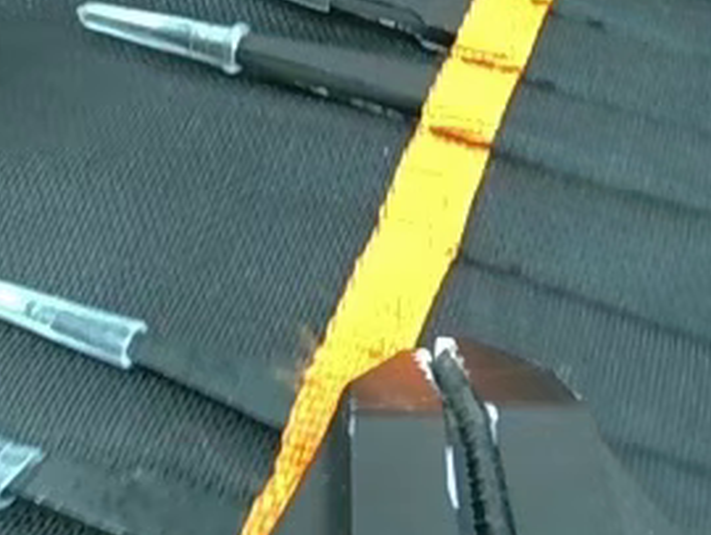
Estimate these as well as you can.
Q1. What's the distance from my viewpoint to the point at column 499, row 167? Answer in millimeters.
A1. 126

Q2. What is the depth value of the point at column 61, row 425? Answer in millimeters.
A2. 106

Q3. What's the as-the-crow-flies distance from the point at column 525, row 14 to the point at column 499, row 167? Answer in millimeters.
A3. 29

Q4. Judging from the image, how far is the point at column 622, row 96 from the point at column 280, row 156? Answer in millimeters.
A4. 45

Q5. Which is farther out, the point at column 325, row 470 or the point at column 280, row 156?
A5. point at column 280, row 156

